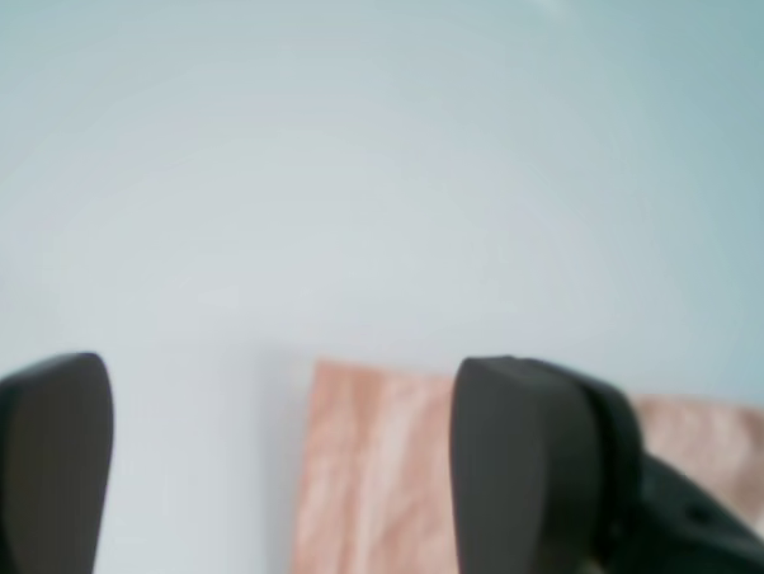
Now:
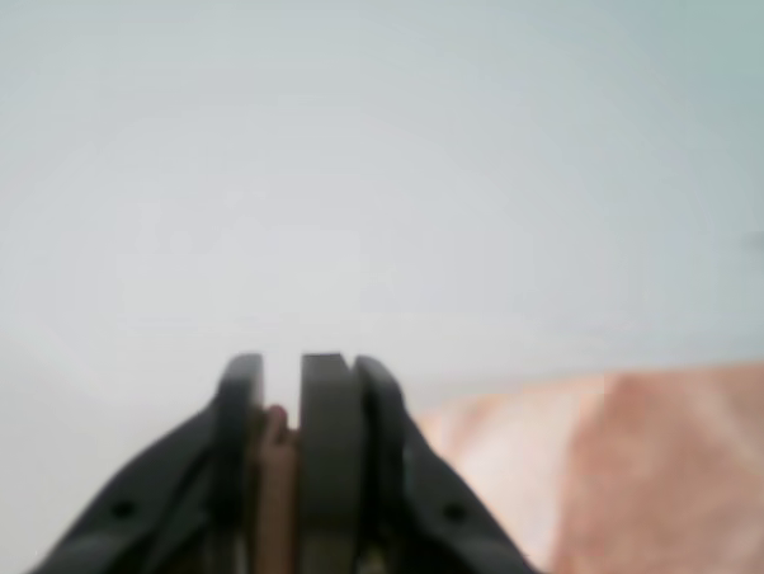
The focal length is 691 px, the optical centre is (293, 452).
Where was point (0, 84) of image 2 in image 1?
[235, 159]
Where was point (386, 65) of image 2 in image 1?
[558, 203]
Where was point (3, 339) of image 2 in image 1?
[217, 378]
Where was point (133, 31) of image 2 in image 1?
[352, 133]
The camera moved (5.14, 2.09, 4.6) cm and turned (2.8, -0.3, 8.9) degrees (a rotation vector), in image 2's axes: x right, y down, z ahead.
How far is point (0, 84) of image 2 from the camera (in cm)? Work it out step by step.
Same point in image 1: (235, 159)
Lens distortion: small
Corrected for the turn = (235, 159) rotated by (-2.8, 0.3, -8.9) degrees = (199, 210)
Disparity in x = 199 - 0 = 199 px
Pixels from centre = 199 - 293 = -94 px
Depth = (focal length × move right - pixels from centre × move ahead) / disparity = (691 × 5.14 - (-94) × 4.6) / 199 = (3551.74 - (-432.4)) / 199 = 3984.14 / 199 = 20.0 cm
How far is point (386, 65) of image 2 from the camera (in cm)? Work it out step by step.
Same point in image 1: (558, 203)
Lens distortion: small
Corrected for the turn = (558, 203) rotated by (-2.8, 0.3, -8.9) degrees = (519, 203)
Disparity in y = 203 - 65 = 138 px
Pixels from centre = 203 - 452 = -249 px
Depth = (focal length × move down - pixels from centre × move ahead) / disparity = (691 × 2.09 - (-249) × 4.6) / 138 = (1444.19 - (-1145.4)) / 138 = 2589.59 / 138 = 18.8 cm
